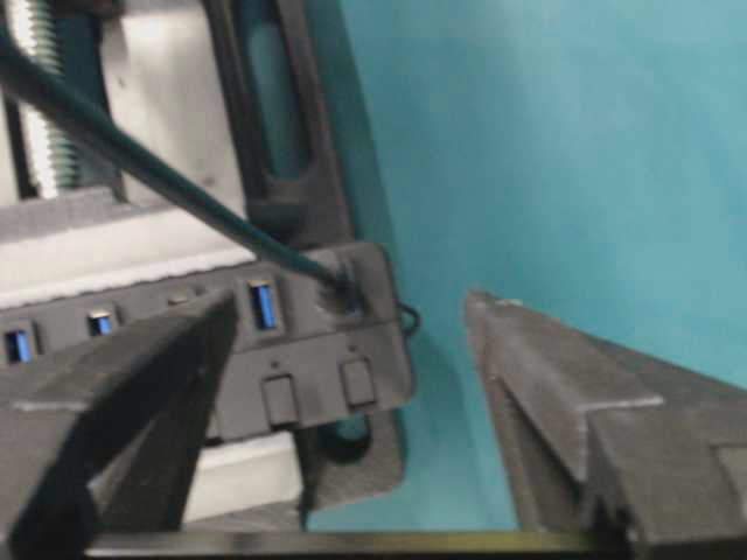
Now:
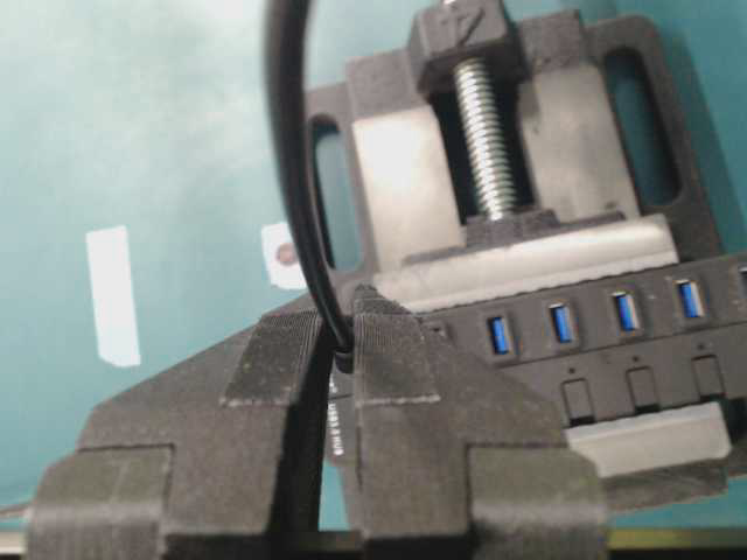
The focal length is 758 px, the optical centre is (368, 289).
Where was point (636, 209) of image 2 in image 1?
[240, 187]
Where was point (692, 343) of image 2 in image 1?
[264, 360]
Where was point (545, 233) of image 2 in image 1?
[98, 220]
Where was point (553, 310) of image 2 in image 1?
[96, 322]
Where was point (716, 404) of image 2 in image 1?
[288, 434]
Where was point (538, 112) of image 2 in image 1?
[127, 60]
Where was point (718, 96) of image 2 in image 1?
[366, 51]
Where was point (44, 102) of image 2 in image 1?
out of view
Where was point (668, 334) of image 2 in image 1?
[235, 349]
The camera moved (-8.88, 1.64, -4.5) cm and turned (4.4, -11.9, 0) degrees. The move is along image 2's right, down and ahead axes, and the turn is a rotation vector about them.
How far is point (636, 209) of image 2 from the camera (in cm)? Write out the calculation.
Match in image 1: (240, 187)
Lens distortion: small
Without the rotation = (240, 187) rotated by (-4.4, 11.9, 0) degrees = (399, 247)
Parallax in x = 399 - 636 = -237 px
Pixels from centre = 399 - 368 = 31 px
Depth = (focal length * move right - pixels from centre * move ahead) / parallax = (758 * (-8.88) - 31 * (-4.5)) / (-237) = (-6731.04 - (-139.5)) / (-237) = -6591.54 / (-237) = 27.8 cm
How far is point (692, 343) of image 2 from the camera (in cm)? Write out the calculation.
Match in image 1: (264, 360)
Lens distortion: small
Without the rotation = (264, 360) rotated by (-4.4, 11.9, 0) degrees = (422, 419)
Parallax in x = 422 - 692 = -270 px
Pixels from centre = 422 - 368 = 54 px
Depth = (focal length * move right - pixels from centre * move ahead) / parallax = (758 * (-8.88) - 54 * (-4.5)) / (-270) = (-6731.04 - (-243)) / (-270) = -6488.04 / (-270) = 24.0 cm
